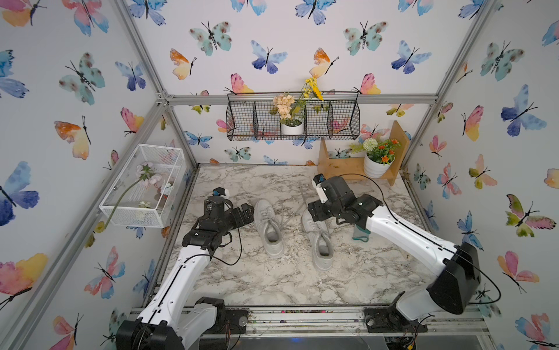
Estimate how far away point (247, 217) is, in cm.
73.3
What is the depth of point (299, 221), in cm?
101.0
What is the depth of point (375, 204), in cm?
56.1
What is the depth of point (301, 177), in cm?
118.9
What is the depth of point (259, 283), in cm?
84.1
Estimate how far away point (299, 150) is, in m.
1.16
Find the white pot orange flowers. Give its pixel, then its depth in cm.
(379, 155), 99.9 cm
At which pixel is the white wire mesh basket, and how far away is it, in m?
(157, 174), 0.766 m
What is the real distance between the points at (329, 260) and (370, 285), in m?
0.20
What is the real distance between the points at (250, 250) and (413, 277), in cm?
65.4
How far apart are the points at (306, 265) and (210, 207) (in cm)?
47.8
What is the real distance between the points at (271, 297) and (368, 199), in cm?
51.8
